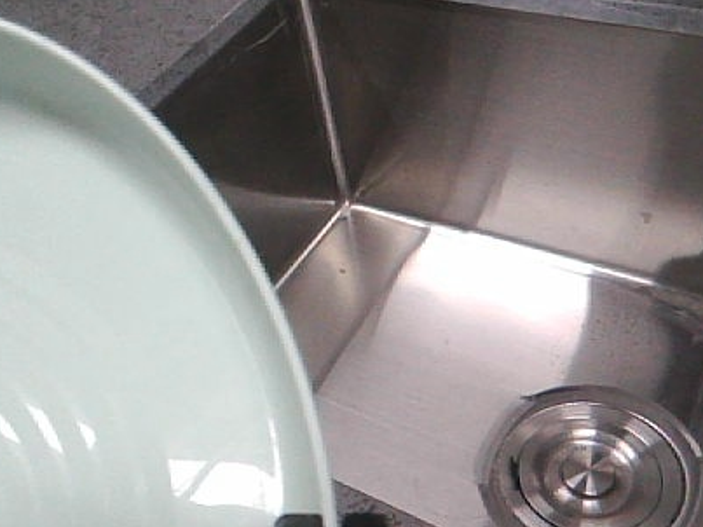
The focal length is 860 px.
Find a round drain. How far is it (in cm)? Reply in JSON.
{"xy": [593, 468], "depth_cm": 54.8}
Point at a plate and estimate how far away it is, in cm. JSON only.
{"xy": [47, 428], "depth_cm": 15.9}
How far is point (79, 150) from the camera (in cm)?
16.7
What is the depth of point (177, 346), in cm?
15.9
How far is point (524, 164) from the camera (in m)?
0.61
